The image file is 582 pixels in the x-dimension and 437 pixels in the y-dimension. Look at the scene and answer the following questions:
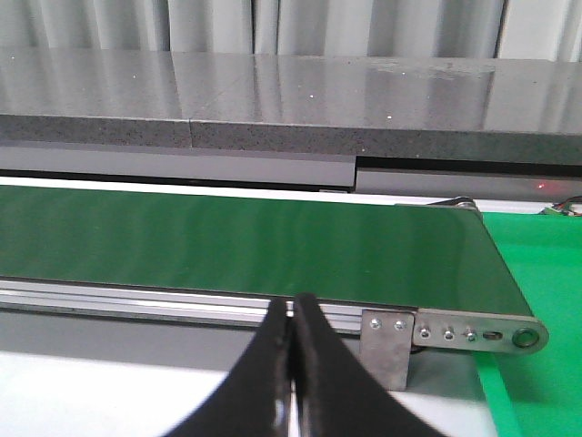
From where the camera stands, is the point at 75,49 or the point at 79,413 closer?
the point at 79,413

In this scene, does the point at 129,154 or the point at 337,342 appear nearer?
the point at 337,342

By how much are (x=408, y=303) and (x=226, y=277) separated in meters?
0.129

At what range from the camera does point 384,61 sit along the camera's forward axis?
3.503 ft

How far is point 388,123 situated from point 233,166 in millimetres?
220

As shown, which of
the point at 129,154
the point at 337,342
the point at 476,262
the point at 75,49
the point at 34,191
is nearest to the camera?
the point at 337,342

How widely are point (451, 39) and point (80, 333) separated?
110.4 centimetres

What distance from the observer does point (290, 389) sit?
8.1 centimetres

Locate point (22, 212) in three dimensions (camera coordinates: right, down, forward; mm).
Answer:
(-245, 4, 416)

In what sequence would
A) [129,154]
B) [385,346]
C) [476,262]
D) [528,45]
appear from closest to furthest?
1. [385,346]
2. [476,262]
3. [129,154]
4. [528,45]

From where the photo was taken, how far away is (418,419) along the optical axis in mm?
64

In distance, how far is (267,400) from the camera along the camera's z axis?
7.0 centimetres

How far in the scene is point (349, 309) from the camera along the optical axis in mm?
301

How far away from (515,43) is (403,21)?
0.272 m

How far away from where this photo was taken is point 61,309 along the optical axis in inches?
13.20

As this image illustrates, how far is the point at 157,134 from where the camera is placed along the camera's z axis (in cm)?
61.1

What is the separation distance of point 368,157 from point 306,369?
0.546m

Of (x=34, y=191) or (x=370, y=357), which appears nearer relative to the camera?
(x=370, y=357)

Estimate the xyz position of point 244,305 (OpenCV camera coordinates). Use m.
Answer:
(-0.030, 0.067, 0.310)

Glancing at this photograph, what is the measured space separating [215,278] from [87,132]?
40.1cm

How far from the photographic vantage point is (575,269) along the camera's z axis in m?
0.457

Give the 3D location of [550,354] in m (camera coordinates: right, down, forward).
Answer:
(0.204, 0.114, 0.351)

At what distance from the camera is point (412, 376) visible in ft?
1.097
